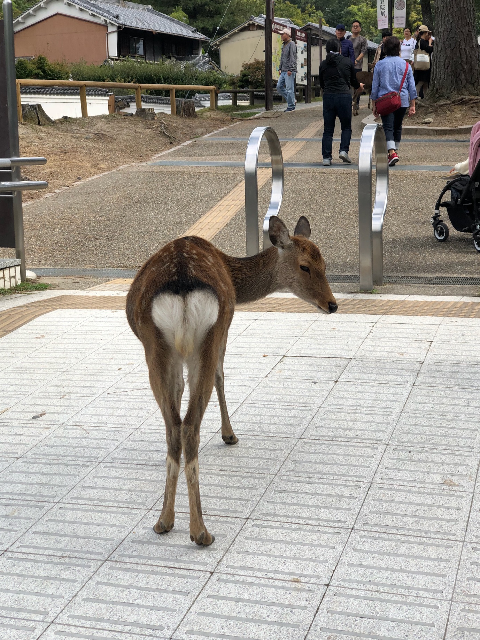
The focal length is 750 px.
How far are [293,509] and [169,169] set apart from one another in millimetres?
10117

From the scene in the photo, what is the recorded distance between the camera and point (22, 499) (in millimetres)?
3456

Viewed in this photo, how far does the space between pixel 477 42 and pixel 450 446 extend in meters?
15.1

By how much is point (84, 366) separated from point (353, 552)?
282 cm

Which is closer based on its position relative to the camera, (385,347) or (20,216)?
(385,347)

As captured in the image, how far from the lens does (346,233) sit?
30.1 ft

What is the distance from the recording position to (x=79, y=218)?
33.7ft

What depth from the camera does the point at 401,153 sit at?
1344cm

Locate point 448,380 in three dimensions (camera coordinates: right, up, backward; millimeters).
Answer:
(1304, -378, -4710)

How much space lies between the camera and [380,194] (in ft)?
24.7

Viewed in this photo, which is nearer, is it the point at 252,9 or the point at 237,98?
the point at 237,98

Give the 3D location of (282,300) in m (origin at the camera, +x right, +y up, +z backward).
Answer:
(0.40, 0.18, -7.01)

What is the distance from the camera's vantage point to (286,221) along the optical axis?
9.49m

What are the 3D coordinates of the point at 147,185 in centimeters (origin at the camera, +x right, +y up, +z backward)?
(-143, 208, -1163)

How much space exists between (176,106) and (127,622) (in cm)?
1919

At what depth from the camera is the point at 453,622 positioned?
2.48 m

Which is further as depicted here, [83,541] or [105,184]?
[105,184]

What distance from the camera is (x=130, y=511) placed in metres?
3.31

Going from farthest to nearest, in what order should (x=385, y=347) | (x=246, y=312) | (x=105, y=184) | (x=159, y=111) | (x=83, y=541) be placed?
(x=159, y=111) → (x=105, y=184) → (x=246, y=312) → (x=385, y=347) → (x=83, y=541)

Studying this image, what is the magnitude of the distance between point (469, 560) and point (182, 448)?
1.17 meters

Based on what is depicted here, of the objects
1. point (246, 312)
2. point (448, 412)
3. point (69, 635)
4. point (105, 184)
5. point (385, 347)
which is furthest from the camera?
point (105, 184)

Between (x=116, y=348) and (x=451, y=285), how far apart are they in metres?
3.38

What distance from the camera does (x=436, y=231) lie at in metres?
8.77
